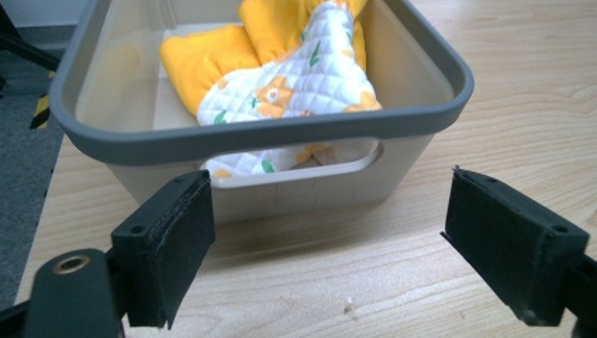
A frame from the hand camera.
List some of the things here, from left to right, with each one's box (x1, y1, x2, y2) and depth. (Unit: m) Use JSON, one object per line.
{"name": "gray plastic bin", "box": [49, 0, 473, 223], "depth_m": 0.168}
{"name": "yellow cloth", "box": [159, 0, 366, 114], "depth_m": 0.226}
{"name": "white floral quilted cloth", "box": [197, 1, 382, 177], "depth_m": 0.166}

